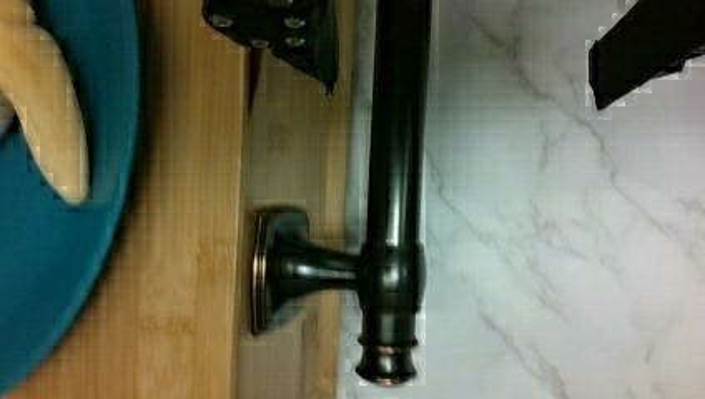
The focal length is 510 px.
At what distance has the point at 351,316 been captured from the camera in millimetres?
296

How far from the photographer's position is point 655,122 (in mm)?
254

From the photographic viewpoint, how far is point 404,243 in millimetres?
198

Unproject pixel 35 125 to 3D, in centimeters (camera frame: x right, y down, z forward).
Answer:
(-10.1, -2.2, 16.1)

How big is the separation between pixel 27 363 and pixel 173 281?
0.168 ft

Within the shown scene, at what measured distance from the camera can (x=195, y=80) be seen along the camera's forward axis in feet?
0.568

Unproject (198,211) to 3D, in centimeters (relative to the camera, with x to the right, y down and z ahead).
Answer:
(-5.5, 0.6, 17.5)

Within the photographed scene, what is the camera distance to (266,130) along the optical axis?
0.200 metres

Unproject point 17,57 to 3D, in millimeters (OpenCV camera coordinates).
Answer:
(-104, -42, 156)

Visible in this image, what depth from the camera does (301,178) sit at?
238 mm

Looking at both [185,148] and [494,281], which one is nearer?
[185,148]

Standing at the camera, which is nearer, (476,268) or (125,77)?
(125,77)

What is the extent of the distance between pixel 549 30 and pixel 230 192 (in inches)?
7.47

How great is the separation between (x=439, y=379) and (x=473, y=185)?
4.33 inches

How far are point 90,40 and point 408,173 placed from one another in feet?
0.393

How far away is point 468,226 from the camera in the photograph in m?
0.280

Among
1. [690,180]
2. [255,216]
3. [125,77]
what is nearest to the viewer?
[125,77]

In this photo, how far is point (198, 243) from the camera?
0.175 meters

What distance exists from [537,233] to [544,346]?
0.060 metres

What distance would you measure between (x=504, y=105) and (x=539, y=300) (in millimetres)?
105

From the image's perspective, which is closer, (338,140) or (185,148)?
(185,148)

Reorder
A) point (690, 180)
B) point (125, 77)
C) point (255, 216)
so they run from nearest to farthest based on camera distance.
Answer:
point (125, 77) < point (255, 216) < point (690, 180)

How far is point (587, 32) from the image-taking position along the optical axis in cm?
26.1
